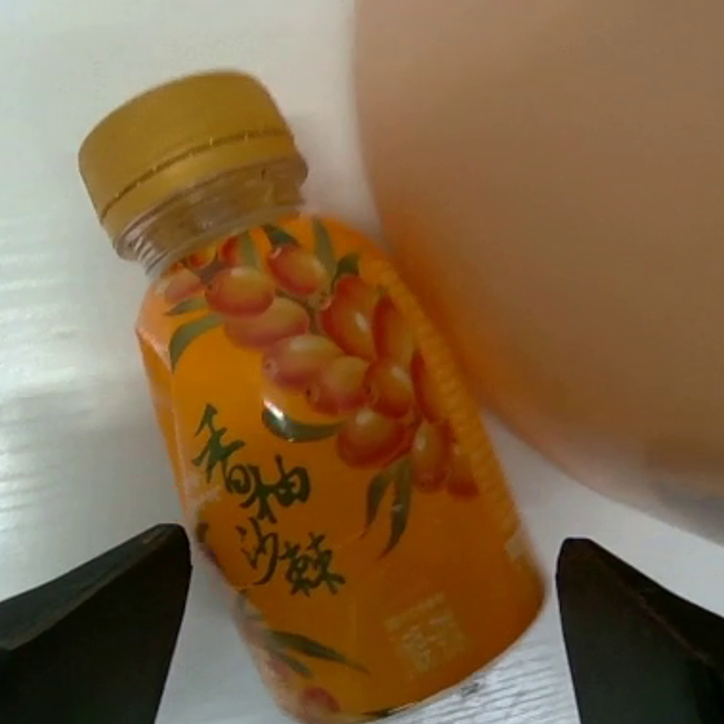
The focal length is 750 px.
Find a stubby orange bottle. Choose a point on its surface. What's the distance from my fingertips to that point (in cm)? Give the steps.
Where the fingertips would meet: pixel (368, 549), depth ≈ 14.9 cm
Stubby orange bottle: pixel (337, 476), depth ≈ 11.9 cm
Ahead = object depth - fingertip depth = 11.9 - 14.9 = -3.0 cm
Right of the fingertips ≈ -0.4 cm
Down from the fingertips ≈ -1.5 cm
Total distance = √(ahead² + right² + down²) = √((-3.0)² + (-0.4)² + (-1.5)²) = 3.4 cm
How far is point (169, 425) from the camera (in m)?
0.13
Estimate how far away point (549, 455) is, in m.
0.19
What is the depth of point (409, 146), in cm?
14.6
